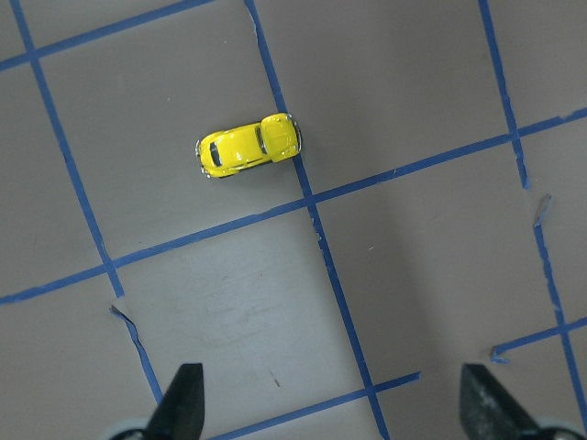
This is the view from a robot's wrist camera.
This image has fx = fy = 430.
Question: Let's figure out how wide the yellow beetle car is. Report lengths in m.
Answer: 0.04

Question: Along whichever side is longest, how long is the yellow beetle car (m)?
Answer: 0.11

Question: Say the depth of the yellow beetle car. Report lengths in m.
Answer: 0.44

